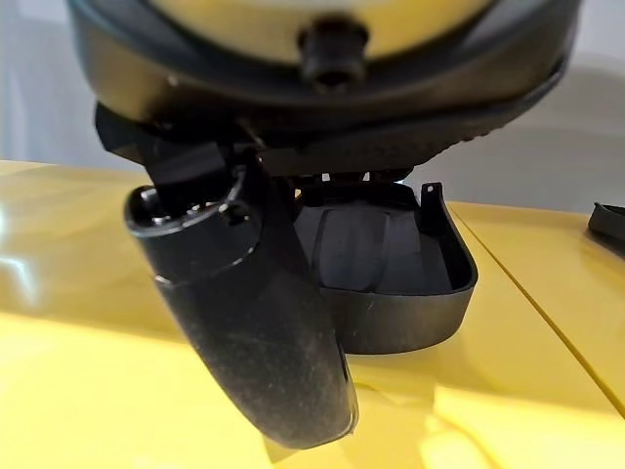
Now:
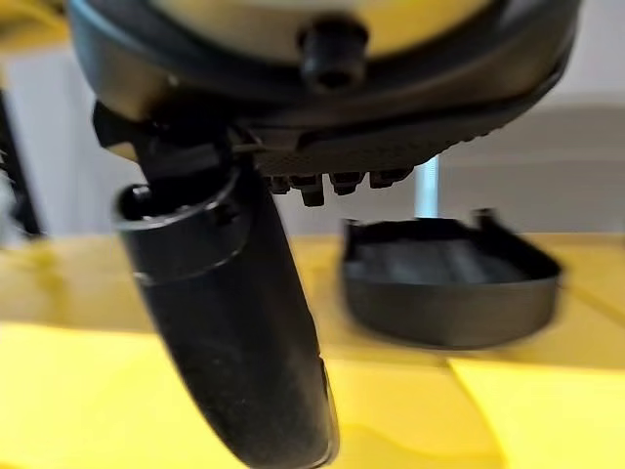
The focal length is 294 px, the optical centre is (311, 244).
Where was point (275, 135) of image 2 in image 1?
on the gripper
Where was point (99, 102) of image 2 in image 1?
on the gripper
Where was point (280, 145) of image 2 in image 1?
on the gripper
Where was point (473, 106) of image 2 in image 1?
on the gripper
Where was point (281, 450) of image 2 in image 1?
on the gripper
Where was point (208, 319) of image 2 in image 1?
on the gripper
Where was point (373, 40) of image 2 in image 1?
on the gripper
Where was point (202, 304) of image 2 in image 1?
on the gripper
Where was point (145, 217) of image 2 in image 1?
on the gripper
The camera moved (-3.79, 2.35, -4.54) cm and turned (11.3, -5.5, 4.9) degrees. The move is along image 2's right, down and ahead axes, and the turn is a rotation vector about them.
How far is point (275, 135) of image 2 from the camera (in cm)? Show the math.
Match in image 1: it moves with the camera, so can't triangulate
Depth by eye ≈ 5.8 cm
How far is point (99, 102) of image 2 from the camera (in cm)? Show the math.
Match in image 1: it moves with the camera, so can't triangulate
Depth by eye ≈ 5.8 cm
